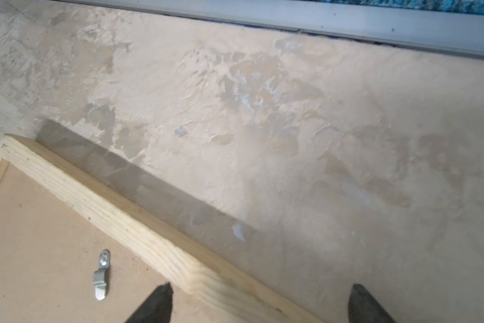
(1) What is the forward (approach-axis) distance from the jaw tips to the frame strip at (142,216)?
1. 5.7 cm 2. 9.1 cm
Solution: 1
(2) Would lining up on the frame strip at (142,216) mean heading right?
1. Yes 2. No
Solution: 2
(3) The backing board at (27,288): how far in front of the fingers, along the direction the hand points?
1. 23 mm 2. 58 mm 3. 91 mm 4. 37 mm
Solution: 2
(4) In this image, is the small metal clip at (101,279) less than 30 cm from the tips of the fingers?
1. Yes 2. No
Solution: 1
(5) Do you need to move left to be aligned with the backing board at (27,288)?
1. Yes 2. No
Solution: 1
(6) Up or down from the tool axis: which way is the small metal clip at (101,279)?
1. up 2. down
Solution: 2
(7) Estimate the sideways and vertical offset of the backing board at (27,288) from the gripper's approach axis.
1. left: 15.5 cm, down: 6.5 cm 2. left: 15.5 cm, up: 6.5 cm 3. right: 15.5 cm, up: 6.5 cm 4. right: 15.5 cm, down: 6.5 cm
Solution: 1
